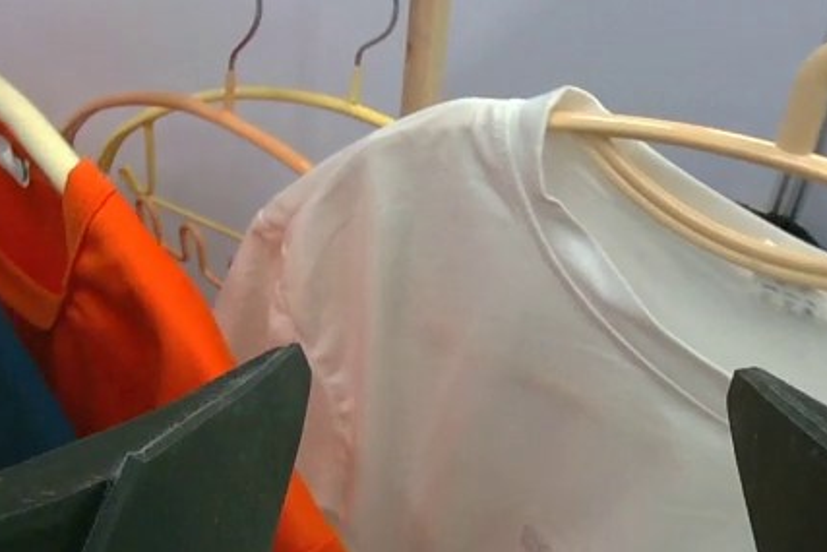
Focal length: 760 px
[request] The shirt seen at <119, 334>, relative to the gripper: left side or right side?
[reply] Left.
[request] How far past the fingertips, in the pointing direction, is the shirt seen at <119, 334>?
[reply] 6.3 centimetres.
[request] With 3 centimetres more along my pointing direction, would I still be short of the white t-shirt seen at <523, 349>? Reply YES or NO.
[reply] YES.
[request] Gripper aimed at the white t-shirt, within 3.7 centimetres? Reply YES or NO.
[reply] NO.
